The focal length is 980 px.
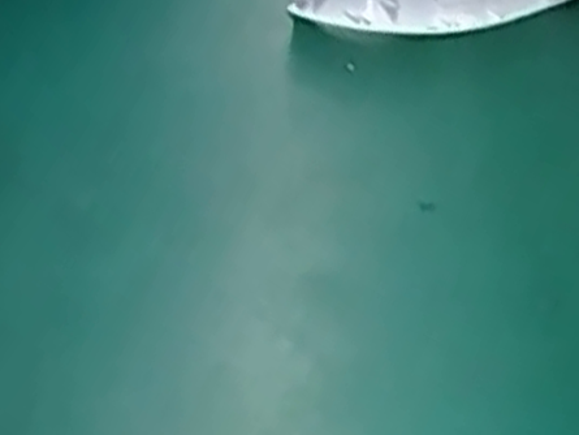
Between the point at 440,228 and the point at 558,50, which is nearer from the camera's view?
the point at 440,228

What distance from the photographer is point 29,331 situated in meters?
0.39

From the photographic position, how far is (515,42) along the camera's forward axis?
1.857ft

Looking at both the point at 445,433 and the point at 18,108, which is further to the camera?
the point at 18,108

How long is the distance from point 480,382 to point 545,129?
0.571ft

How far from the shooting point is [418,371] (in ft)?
1.28

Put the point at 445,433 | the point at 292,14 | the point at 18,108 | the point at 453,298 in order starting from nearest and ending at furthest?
the point at 445,433 < the point at 453,298 < the point at 18,108 < the point at 292,14

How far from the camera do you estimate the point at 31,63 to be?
1.727 feet

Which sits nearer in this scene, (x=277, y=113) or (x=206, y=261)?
(x=206, y=261)

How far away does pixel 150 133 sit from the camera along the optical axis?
491 millimetres

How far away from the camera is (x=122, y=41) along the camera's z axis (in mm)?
552

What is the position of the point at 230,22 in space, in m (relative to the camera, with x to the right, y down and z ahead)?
(-0.033, -0.109, 0.564)

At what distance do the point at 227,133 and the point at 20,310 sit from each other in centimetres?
14.6

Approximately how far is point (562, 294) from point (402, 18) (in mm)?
193

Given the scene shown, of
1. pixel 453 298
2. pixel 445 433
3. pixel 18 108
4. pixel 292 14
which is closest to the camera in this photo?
pixel 445 433

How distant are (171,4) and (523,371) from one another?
30.6 cm

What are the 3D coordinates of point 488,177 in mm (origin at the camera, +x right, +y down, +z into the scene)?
(97, -19, 479)

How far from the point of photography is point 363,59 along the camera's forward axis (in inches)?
20.88

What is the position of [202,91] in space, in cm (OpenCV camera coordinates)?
(-4.5, -6.5, 52.1)

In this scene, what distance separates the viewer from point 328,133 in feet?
1.64

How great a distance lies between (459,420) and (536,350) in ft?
0.16

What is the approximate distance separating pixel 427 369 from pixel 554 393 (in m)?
0.05

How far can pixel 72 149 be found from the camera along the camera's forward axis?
0.48 m
